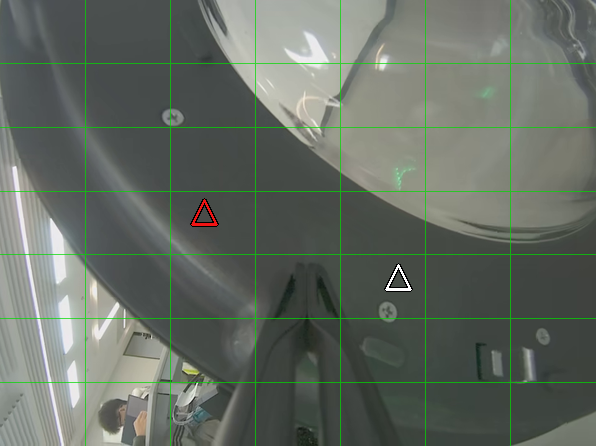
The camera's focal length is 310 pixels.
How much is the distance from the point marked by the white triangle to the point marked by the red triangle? About 0.084 m
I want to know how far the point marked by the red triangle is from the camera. About 0.120 m
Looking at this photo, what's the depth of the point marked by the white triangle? About 0.128 m
